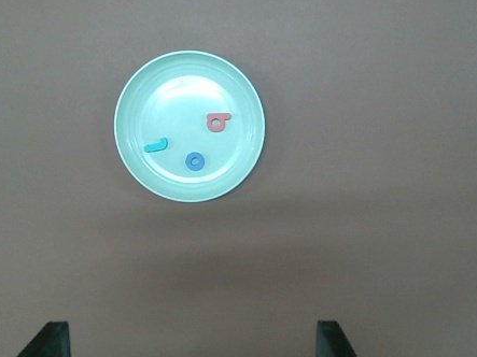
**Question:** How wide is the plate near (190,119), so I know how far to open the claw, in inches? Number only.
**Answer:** 7.7

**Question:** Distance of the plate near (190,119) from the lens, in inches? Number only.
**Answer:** 22.2

